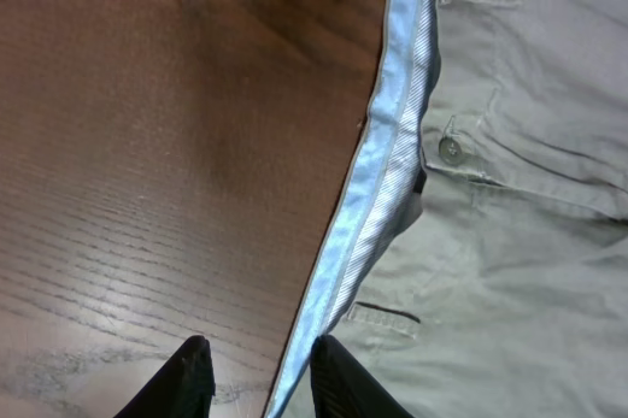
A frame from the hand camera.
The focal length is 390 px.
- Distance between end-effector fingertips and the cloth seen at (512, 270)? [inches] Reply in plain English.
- Straight-line range from the fingertips to the cloth seen at (512, 270): 9.2 inches.
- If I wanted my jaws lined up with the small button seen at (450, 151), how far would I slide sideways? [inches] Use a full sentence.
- The side-to-side move that centers the gripper on the small button seen at (450, 151) is 4.5 inches right.
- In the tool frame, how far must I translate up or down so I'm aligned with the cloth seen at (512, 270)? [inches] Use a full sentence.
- The up/down move of the end effector in its own frame that lines it up with the cloth seen at (512, 270) is 2.9 inches down.
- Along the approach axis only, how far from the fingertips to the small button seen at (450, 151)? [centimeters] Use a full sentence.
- The remaining forward travel before the fingers are even with the small button seen at (450, 151) is 16.1 centimeters.
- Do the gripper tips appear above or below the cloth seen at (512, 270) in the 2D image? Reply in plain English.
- In the 2D image, the gripper tips are below the cloth seen at (512, 270).
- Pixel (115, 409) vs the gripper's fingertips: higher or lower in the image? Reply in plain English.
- In the image, pixel (115, 409) appears lower than the gripper's fingertips.
